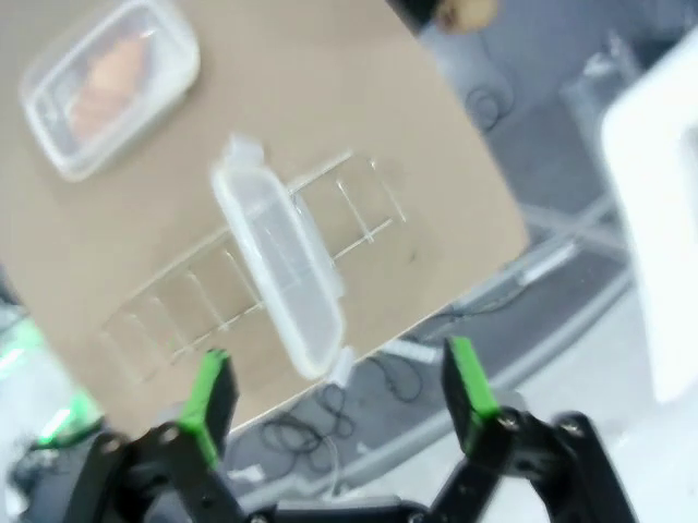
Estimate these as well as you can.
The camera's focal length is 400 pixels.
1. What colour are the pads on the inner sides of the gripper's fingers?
Bright green
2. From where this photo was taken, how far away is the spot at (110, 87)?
The distance from the camera to the spot at (110, 87) comes out to 373 millimeters.
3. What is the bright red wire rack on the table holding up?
The wire rack isn't red; it is a pale, silvery or whitish colour.
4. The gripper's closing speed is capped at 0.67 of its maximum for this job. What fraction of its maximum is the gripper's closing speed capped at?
0.67 of its maximum
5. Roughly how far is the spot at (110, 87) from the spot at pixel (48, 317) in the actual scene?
The Euclidean distance from the spot at (110, 87) to the spot at pixel (48, 317) measures 304 millimeters.
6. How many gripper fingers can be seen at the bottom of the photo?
Two
